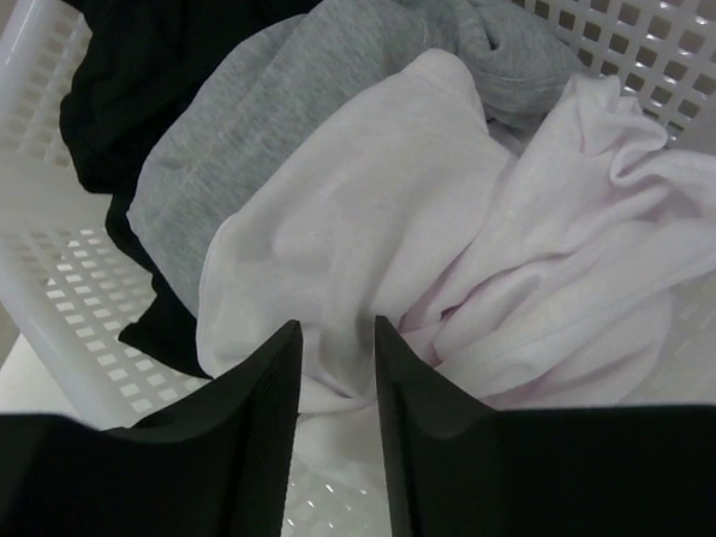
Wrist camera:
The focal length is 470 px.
Which sits further from the lens, the spot at pixel 160,51 or the spot at pixel 4,375? Tell me briefly.

I'd go with the spot at pixel 4,375.

Which sits further from the lens, the spot at pixel 437,230 or the spot at pixel 373,419? Tell me briefly.

I'd go with the spot at pixel 373,419.

Which sits further from the lens, the spot at pixel 28,132 or the spot at pixel 527,19? Tell me briefly.

I'd go with the spot at pixel 28,132.

Quick one: depth of the spot at pixel 688,119 (inches)? Roughly is fine. Tell me briefly.

Close to 7 inches.

Measure the spot at pixel 160,51 to the spot at pixel 527,19, straight line. I need it in inches. Roughly is fine. Tell me briefly.

approx 7 inches

